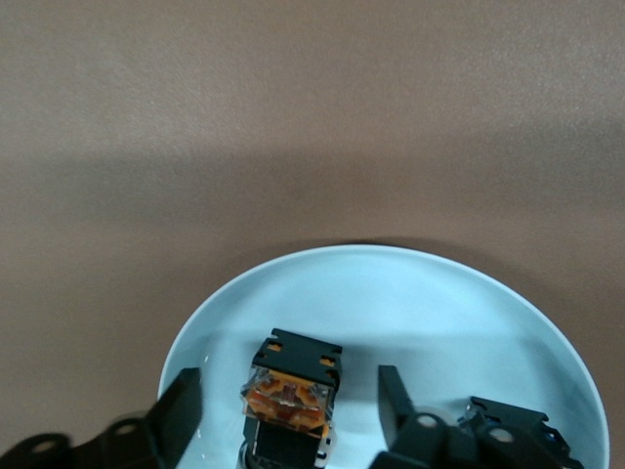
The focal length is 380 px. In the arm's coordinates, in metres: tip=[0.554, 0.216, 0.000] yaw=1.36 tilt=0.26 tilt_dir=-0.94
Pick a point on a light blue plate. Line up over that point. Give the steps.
Light blue plate: pixel (417, 312)
Going straight down, the gripper lands at: (291, 381)
Gap right in the picture: about 0.051 m
Gap up in the picture: about 0.033 m
Picture right, in the arm's axes = (cos(yaw), sin(yaw)) = (cos(1.36), sin(1.36)) = (0.209, 0.978)
Picture up, in the arm's axes = (-sin(yaw), cos(yaw)) = (-0.978, 0.209)
Move = gap right * picture right + gap up * picture up = 0.051 * (0.209, 0.978) + 0.033 * (-0.978, 0.209) = (-0.022, 0.057) m
Goal = tip + move = (0.554, 0.216) + (-0.022, 0.057) = (0.532, 0.273) m
Distance to move = sqrt((-0.022)^2 + 0.057^2) = 0.061 m
Lined up before moving (within 0.02 m)? 0.061 >= 0.02, so no
